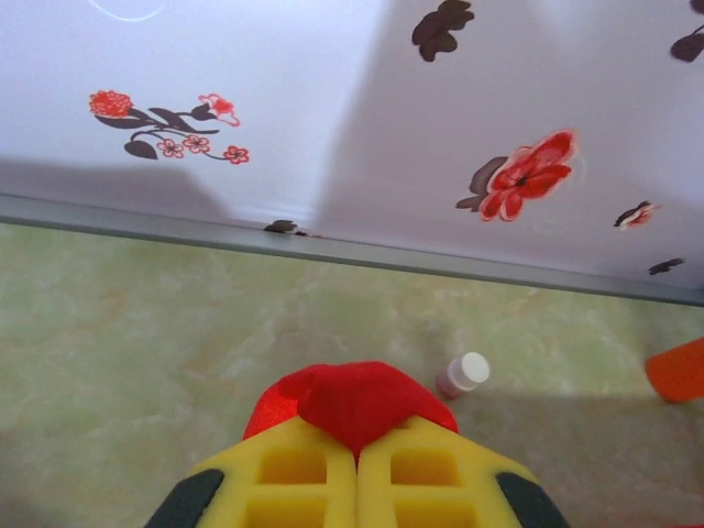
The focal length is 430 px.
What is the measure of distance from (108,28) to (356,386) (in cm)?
28.5

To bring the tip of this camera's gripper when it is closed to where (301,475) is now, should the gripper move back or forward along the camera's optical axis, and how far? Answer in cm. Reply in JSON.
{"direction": "back", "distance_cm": 2.3}

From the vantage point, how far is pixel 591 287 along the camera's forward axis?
20.60 inches

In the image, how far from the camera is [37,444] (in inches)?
10.93

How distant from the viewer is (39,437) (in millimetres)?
280

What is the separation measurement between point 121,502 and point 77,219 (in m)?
0.232

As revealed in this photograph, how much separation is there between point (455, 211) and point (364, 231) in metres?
0.093

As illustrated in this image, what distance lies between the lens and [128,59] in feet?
0.911

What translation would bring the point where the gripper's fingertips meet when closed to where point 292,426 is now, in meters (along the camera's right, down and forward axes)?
(-0.012, 0.000, -0.017)

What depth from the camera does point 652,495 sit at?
0.397 metres

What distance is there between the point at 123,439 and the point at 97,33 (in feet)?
0.865

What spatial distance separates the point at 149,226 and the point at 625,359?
513 millimetres

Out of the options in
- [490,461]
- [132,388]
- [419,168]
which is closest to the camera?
[490,461]

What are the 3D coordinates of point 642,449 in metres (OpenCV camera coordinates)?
(0.285, 0.182, 0.420)

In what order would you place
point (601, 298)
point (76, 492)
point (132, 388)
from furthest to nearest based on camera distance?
1. point (601, 298)
2. point (132, 388)
3. point (76, 492)

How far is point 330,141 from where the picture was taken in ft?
1.130

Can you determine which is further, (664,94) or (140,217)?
(140,217)

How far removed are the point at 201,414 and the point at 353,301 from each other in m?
0.162

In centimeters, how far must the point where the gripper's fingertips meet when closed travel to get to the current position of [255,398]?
26.2

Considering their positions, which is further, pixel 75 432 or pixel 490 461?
pixel 75 432

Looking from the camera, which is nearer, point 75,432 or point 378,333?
point 75,432

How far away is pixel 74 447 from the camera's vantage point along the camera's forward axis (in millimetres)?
283

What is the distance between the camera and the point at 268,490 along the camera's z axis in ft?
0.193

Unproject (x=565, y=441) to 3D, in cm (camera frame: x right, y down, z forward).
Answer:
(19.9, 16.5, 39.8)

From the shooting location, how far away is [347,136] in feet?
1.123

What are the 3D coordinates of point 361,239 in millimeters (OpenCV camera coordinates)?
(10, -26, 454)

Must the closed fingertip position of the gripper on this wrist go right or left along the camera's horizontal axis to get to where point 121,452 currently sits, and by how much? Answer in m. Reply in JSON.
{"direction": "left", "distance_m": 0.157}
